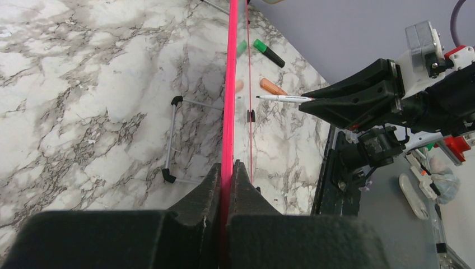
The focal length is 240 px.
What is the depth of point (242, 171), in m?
0.12
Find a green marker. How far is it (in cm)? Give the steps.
Position in the image: (259, 45)
Opposite edges: (255, 41), (284, 66)
Apparent size = sqrt((284 - 255)^2 + (66 - 41)^2) = 38 px
Actual size ≈ 10.6 cm
Depth = focal length * actual size / apparent size = 240 * 10.6 / 38 = 66.9 cm
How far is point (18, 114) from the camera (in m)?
0.29
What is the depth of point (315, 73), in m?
0.79
